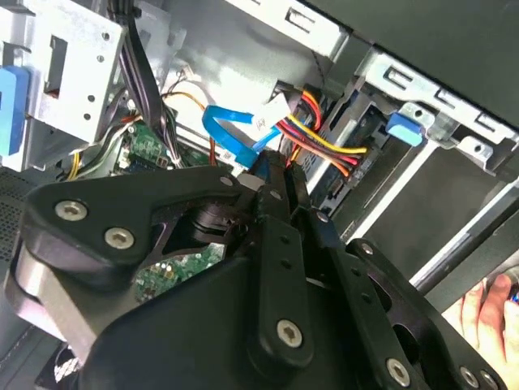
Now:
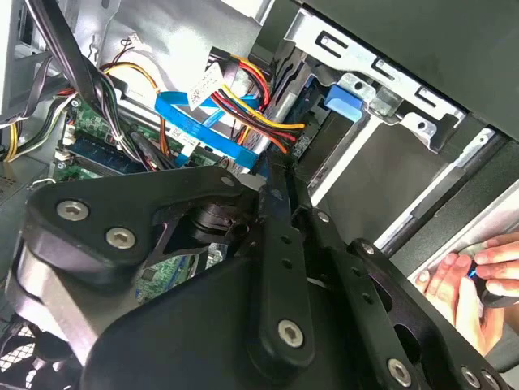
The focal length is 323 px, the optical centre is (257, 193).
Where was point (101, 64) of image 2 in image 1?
[161, 94]
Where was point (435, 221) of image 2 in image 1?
[494, 239]
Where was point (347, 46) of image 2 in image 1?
[412, 79]
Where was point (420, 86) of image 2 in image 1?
[480, 113]
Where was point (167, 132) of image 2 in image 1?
[217, 156]
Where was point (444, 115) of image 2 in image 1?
[503, 139]
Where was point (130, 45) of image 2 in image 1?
[183, 76]
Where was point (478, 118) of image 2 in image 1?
out of view
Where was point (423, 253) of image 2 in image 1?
[482, 270]
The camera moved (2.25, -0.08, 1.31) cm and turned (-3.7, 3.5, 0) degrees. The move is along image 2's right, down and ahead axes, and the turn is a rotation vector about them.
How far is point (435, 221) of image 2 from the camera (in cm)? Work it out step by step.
In image 1: (494, 239)
Lens distortion: small
With the camera's turn undone = (494, 239) rotated by (3.7, -3.5, 0) degrees = (463, 216)
Parallax in x = 463 - 435 = 28 px
Pixels from centre = 463 - 257 = 206 px
Depth = (focal length * move right - pixels from centre * move ahead) / parallax = (323 * 2.25 - 206 * 1.31) / 28 = (726.75 - 269.86) / 28 = 456.89 / 28 = 16.3 cm
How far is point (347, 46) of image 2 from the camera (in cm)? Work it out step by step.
In image 1: (412, 79)
Lens distortion: small
With the camera's turn undone = (412, 79) rotated by (3.7, -3.5, 0) degrees = (392, 58)
Parallax in x = 392 - 347 = 45 px
Pixels from centre = 392 - 257 = 135 px
Depth = (focal length * move right - pixels from centre * move ahead) / parallax = (323 * 2.25 - 135 * 1.31) / 45 = (726.75 - 176.85) / 45 = 549.9 / 45 = 12.2 cm
